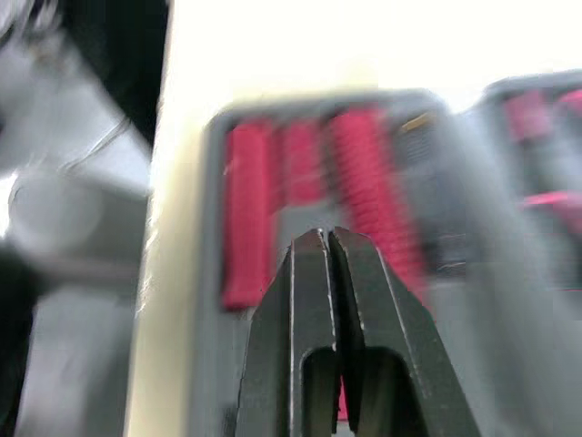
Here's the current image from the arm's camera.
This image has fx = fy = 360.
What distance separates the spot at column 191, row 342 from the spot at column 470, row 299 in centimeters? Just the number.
10.2
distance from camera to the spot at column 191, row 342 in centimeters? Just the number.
13.1
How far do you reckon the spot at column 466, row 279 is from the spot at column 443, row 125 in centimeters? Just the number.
7.0
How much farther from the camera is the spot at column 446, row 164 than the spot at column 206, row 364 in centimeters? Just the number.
3.0
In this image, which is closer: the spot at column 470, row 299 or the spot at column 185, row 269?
spot at column 470, row 299
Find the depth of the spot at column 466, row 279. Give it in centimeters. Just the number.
13.1
